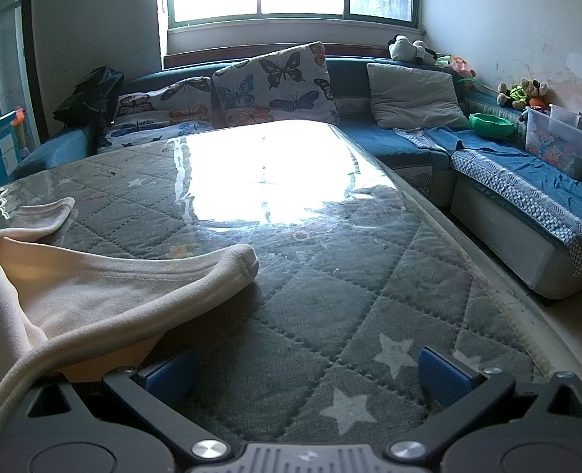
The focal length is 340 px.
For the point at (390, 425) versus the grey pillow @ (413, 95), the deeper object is the grey pillow @ (413, 95).
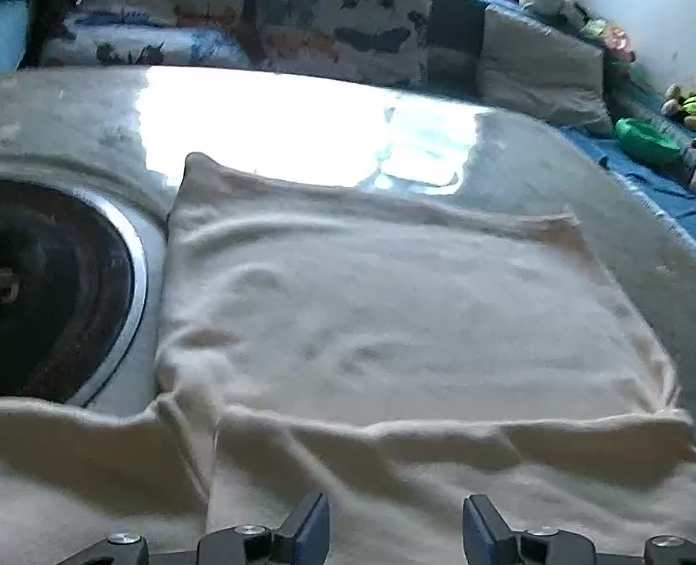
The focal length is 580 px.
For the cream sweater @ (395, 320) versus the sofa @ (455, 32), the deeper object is the sofa.
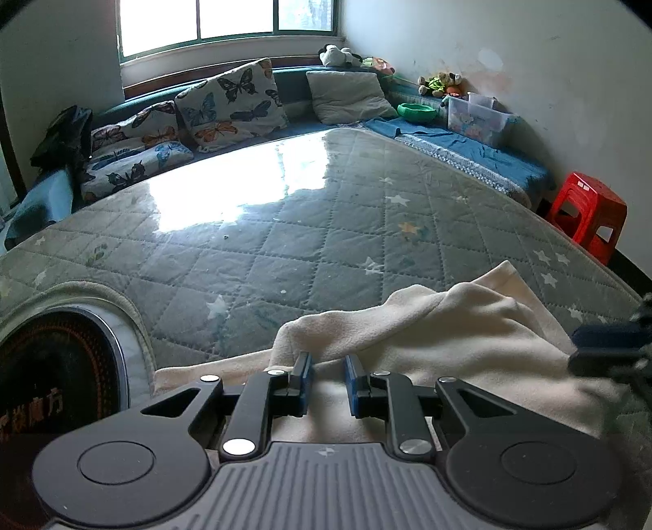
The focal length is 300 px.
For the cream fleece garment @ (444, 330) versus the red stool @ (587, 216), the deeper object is the red stool.
